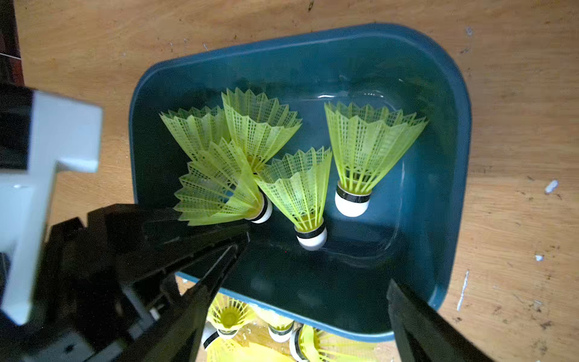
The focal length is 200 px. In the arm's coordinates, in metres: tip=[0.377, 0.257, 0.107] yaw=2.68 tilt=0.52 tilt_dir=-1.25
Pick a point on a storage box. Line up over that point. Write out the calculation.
Storage box: pixel (451, 188)
Going straight down, the gripper lands at: (329, 234)
Gap right in the picture ≈ 0.067 m
Gap up in the picture ≈ 0.047 m
Picture right, in the arm's axes = (cos(yaw), sin(yaw)) = (cos(2.68), sin(2.68)) = (-0.895, 0.445)
Picture up, in the arm's axes = (-sin(yaw), cos(yaw)) = (-0.445, -0.895)
Move = gap right × picture right + gap up × picture up = 0.067 × (-0.895, 0.445) + 0.047 × (-0.445, -0.895) = (-0.081, -0.012) m
Target = tip + move = (0.377, 0.257) + (-0.081, -0.012) = (0.296, 0.245) m
Length of the move = √((-0.081)² + (-0.012)²) = 0.082 m
Lined up before moving (within 0.02 m)? 0.082 ≥ 0.02, so no
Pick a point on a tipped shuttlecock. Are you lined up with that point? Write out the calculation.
Tipped shuttlecock: pixel (219, 194)
Going straight down, the gripper lands at: (329, 234)
Gap right in the picture ≈ -0.084 m
Gap up in the picture ≈ 0.033 m
Picture right, in the arm's axes = (cos(yaw), sin(yaw)) = (cos(2.68), sin(2.68)) = (-0.895, 0.445)
Picture up, in the arm's axes = (-sin(yaw), cos(yaw)) = (-0.445, -0.895)
Move = gap right × picture right + gap up × picture up = -0.084 × (-0.895, 0.445) + 0.033 × (-0.445, -0.895) = (0.060, -0.067) m
Target = tip + move = (0.377, 0.257) + (0.060, -0.067) = (0.437, 0.190) m
Length of the move = √(0.060² + (-0.067)²) = 0.090 m
Lined up (within 0.02 m)? 0.090 ≥ 0.02, so no
